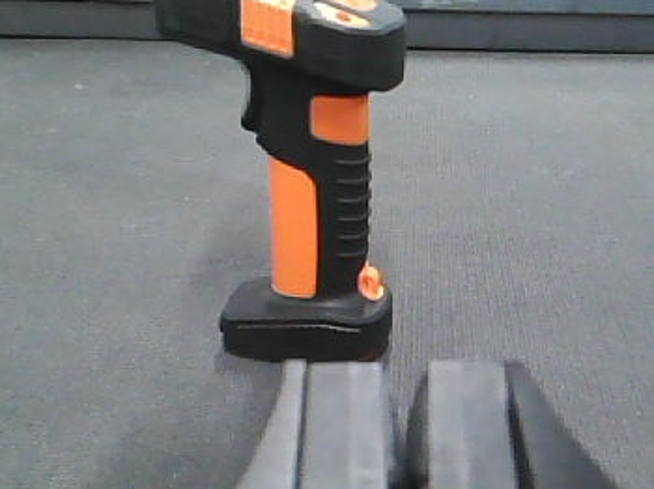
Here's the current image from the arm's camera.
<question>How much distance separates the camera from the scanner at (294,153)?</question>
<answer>392 mm.</answer>
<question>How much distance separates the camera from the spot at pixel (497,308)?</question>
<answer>465 mm.</answer>
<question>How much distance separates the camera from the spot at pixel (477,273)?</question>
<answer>501 mm.</answer>
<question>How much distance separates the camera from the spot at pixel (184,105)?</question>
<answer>783 mm.</answer>
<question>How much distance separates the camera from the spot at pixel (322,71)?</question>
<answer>359 mm.</answer>
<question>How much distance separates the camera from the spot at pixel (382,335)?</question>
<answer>424 mm.</answer>
